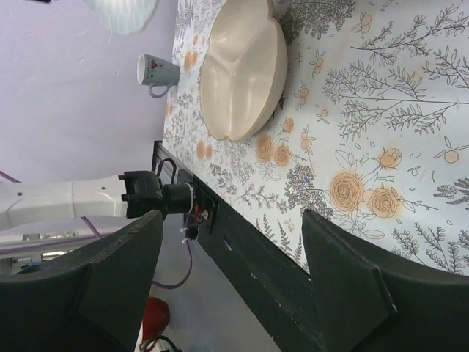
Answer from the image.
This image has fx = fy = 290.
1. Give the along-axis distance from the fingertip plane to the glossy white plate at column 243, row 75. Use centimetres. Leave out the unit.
28.5
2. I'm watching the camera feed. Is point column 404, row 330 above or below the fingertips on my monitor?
below
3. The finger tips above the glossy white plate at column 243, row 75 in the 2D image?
no
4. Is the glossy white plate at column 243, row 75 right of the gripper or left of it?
right
